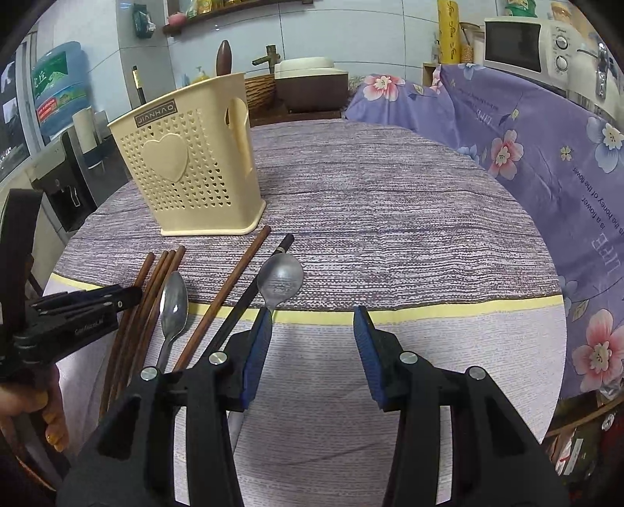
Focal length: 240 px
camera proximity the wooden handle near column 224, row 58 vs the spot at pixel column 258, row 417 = The spot at pixel column 258, row 417.
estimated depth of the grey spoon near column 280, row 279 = 7.5 in.
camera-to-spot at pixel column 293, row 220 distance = 9.8 in.
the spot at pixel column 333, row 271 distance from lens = 7.6 in.
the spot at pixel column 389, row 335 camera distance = 3.6 in.
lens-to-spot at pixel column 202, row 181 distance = 7.9 in.
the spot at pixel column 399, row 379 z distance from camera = 2.7 in.
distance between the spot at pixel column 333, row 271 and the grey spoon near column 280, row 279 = 1.7 in.
